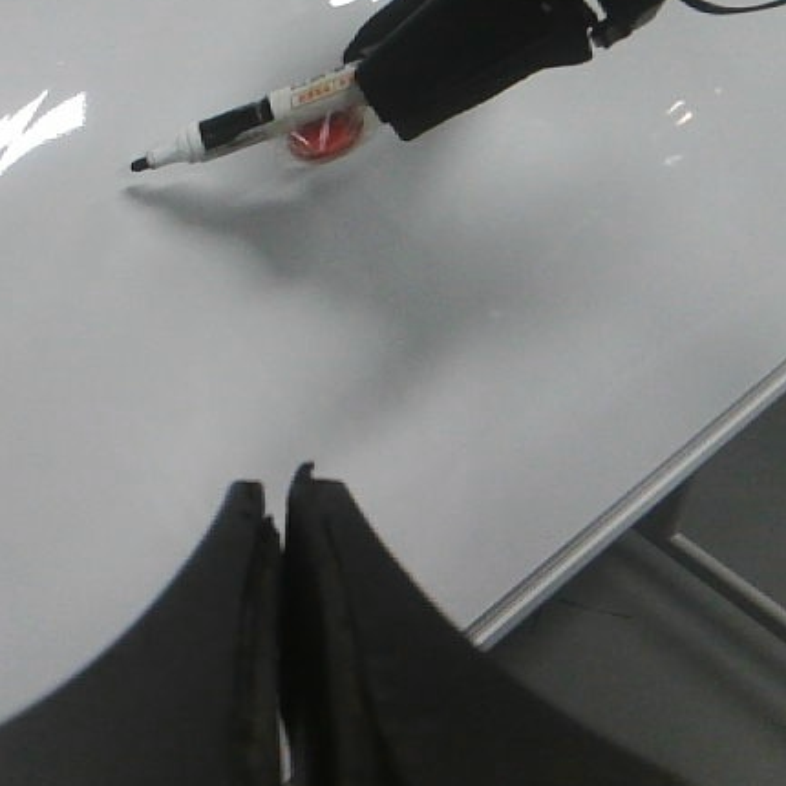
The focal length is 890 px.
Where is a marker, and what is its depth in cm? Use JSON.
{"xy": [276, 116], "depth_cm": 31.3}
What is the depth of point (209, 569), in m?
0.10
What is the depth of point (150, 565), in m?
0.36
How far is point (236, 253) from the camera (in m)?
0.37
